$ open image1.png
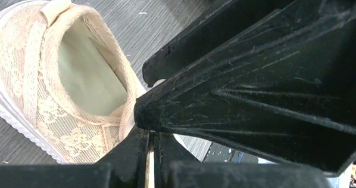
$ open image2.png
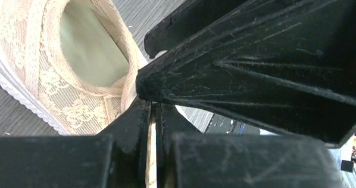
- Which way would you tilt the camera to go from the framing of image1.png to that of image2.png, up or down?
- Down.
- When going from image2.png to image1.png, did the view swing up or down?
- Up.
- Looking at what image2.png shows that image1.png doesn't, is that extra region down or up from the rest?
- Down.
